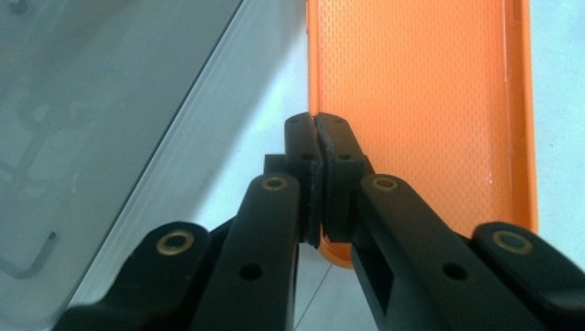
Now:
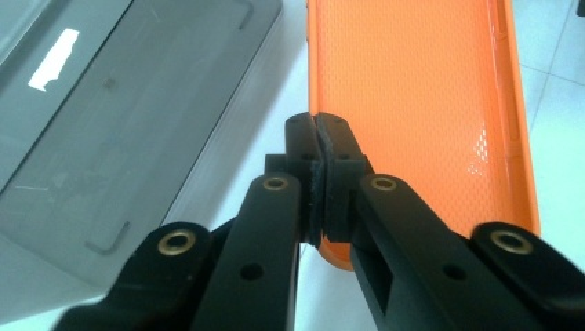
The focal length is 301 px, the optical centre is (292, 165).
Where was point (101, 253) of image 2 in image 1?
[18, 275]
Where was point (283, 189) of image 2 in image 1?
on the gripper
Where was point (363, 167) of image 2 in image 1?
on the gripper
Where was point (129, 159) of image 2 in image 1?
[56, 135]
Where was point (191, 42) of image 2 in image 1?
out of view
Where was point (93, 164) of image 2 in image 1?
[0, 139]
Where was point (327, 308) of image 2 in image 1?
out of view
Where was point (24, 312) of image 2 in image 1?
out of view
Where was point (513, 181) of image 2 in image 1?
moved
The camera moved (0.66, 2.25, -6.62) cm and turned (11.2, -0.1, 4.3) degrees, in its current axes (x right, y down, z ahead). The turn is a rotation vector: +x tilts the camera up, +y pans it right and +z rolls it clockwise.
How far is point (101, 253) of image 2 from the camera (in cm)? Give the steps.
Same point in image 1: (18, 275)
Lens distortion: small
With the camera's turn undone = (18, 275) rotated by (-11.2, 0.1, -4.3) degrees = (2, 371)
Shift in y = 371 - 253 = 118 px
Pixels from centre = 371 - 165 = 206 px
Depth = (focal length * move down - pixels from centre * move ahead) / shift = (301 * 2.25 - 206 * (-6.62)) / 118 = (677.25 - (-1363.72)) / 118 = 2040.97 / 118 = 17.3 cm
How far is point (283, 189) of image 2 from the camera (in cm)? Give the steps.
Same point in image 1: it moves with the camera, so can't triangulate
Estimated depth ~ 7.2 cm
